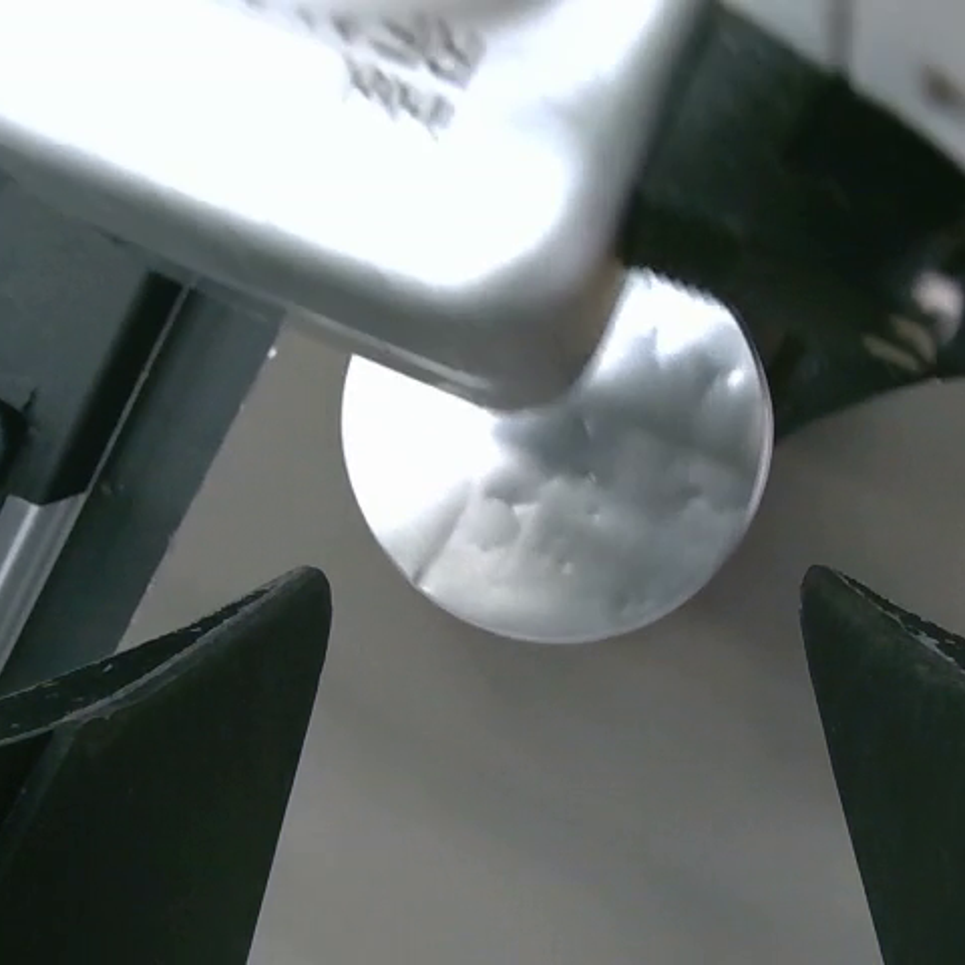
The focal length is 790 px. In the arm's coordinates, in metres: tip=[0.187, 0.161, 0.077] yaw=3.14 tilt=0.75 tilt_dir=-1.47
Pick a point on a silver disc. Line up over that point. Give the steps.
Silver disc: pixel (567, 521)
Spot straight below the gripper: (565, 591)
Gap right in the image ≈ 0.001 m
Gap up in the image ≈ 0.013 m
Image right, in the arm's axes = (cos(yaw), sin(yaw)) = (cos(3.14), sin(3.14)) = (-1.000, 0.002)
Image up, in the arm's axes = (-sin(yaw), cos(yaw)) = (-0.002, -1.000)
Move = gap right · image right + gap up · image up = 0.001 · (-1.000, 0.002) + 0.013 · (-0.002, -1.000) = (-0.001, -0.013) m
Goal = tip + move = (0.187, 0.161) + (-0.001, -0.013) = (0.186, 0.148) m
Distance to move = √((-0.001)² + (-0.013)²) = 0.013 m
Lined up already (within 0.02 m)? 0.013 < 0.02, so yes
